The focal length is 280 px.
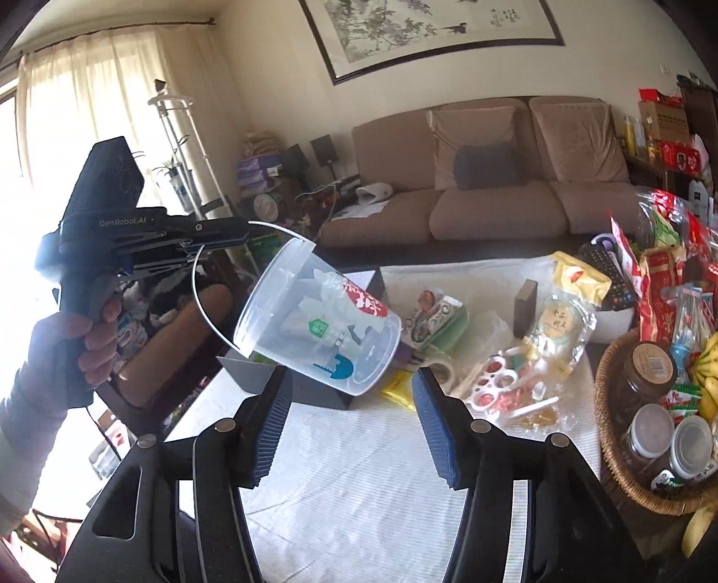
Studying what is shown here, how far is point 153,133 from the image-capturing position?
3.989ft

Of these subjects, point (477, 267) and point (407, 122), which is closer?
point (477, 267)

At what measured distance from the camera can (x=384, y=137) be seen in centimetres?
162.1

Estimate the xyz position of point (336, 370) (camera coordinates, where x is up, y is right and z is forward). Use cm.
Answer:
(-6.5, -1.9, 22.7)

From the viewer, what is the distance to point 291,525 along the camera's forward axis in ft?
0.979

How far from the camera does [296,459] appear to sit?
406 mm

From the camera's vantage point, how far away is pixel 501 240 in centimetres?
109.0

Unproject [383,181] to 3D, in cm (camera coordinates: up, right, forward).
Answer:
(71.8, 16.4, 174.0)

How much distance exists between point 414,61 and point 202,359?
213.2 centimetres

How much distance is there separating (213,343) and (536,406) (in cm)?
119.1

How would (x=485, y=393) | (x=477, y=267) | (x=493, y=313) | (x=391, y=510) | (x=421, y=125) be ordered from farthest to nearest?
(x=421, y=125)
(x=477, y=267)
(x=493, y=313)
(x=485, y=393)
(x=391, y=510)

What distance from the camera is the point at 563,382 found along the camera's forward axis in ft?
1.111

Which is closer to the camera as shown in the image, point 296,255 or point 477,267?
point 296,255

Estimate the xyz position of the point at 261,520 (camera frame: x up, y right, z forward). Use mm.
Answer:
(-355, -148, 308)

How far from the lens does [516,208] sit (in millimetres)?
1049

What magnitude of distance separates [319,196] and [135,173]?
1404mm

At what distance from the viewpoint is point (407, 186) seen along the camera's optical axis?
5.409 feet

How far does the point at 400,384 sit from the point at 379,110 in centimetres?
186.7

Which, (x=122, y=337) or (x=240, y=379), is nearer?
(x=240, y=379)

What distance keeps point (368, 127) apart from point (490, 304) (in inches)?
61.89

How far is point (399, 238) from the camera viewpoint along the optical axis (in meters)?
1.295

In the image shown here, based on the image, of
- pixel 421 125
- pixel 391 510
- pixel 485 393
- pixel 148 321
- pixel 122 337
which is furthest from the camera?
pixel 421 125

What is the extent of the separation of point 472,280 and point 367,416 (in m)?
0.429
